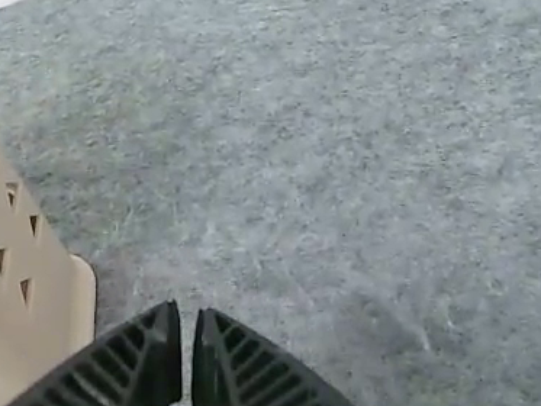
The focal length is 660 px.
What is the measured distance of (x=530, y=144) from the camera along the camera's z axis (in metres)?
0.232

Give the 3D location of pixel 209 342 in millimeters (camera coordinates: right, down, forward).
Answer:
(-11, 25, 116)

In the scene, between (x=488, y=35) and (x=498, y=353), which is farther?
(x=488, y=35)

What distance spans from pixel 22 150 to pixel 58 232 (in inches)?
2.21

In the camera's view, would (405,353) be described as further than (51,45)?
No

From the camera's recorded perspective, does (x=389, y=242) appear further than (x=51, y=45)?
No

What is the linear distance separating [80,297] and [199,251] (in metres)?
0.046

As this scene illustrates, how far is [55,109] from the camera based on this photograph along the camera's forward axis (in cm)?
30.4

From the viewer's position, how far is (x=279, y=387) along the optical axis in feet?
0.341

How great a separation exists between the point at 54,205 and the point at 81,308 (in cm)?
5.9

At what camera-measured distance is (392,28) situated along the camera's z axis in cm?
28.0

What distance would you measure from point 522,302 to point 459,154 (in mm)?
57

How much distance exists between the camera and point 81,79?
313 millimetres

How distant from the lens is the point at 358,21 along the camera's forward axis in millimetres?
287

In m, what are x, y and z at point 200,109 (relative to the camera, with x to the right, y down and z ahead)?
(-0.030, -0.040, 0.280)

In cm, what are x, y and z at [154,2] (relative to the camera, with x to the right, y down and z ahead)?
(-6.0, -10.4, 33.6)

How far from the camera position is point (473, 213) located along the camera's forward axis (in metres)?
0.222

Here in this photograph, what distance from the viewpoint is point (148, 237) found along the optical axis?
0.813 ft

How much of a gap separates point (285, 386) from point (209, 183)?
158 mm

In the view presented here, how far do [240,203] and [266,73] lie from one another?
0.221 feet

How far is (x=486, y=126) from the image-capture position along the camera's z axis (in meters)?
0.240
